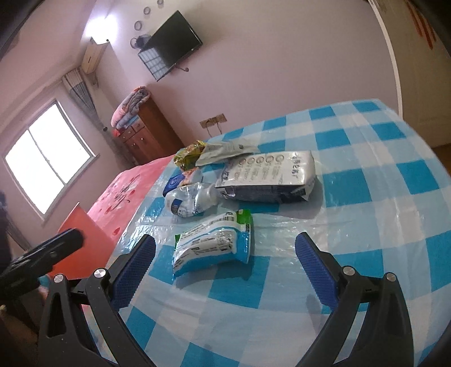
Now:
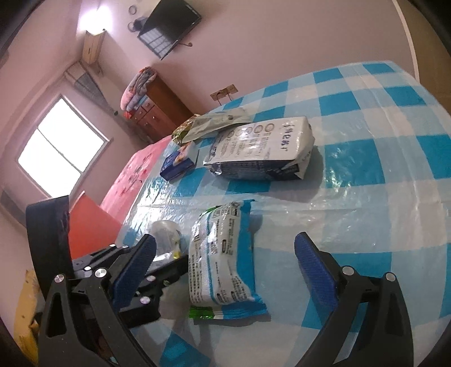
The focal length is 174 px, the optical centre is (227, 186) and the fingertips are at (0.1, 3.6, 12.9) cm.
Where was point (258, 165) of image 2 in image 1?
[272, 189]
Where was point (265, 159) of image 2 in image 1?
[279, 184]
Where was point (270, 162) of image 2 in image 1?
[283, 186]
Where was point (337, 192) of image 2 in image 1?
[335, 210]
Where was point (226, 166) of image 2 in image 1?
[240, 189]
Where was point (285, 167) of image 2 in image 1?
[294, 191]
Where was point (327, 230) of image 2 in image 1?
[330, 239]
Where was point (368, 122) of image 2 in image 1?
[357, 155]
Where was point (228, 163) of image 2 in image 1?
[243, 187]
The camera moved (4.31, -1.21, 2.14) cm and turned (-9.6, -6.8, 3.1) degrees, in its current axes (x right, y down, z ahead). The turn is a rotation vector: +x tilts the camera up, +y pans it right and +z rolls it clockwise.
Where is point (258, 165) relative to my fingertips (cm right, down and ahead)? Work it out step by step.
Match in image 1: (272, 189)
Lens distortion: small
Corrected for the turn = (272, 189) rotated by (9.6, 6.8, -3.1) degrees = (295, 156)
Disparity in x = 295 − 258 = 37 px
Pixels from centre = 295 − 227 = 68 px
Depth = (focal length × move right − pixels from centre × move ahead) / disparity = (174 × 4.31 − 68 × 2.14) / 37 = (749.94 − 145.52) / 37 = 604.42 / 37 = 16.3 cm
Right of the camera = (x − centre x) × depth / focal length = (258 − 227) × 16.3 / 174 = 2.9 cm
Down from the camera = (y − centre y) × depth / focal length = (165 − 186) × 16.3 / 174 = -2.0 cm
From the fingertips = (right, down, depth) − fingertips = (2.9, -2.0, 16.3) − (0.1, 3.6, 12.9) = (2.8, -5.6, 3.4) cm
Would closing now pinch that exact spot? no
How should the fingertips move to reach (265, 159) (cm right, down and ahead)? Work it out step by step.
Match in image 1: (279, 184)
Lens distortion: small
Corrected for the turn = (279, 184) rotated by (9.6, 6.8, -3.1) degrees = (303, 150)
Disparity in x = 303 − 265 = 38 px
Pixels from centre = 303 − 227 = 76 px
Depth = (focal length × move right − pixels from centre × move ahead) / disparity = (174 × 4.31 − 76 × 2.14) / 38 = (749.94 − 162.64) / 38 = 587.3 / 38 = 15.5 cm
Right of the camera ≈ 3.5 cm
Down from the camera ≈ -2.5 cm
From the fingertips = (right, down, depth) − fingertips = (3.5, -2.5, 15.5) − (0.1, 3.6, 12.9) = (3.4, -6.1, 2.6) cm
Would closing now pinch that exact spot? no
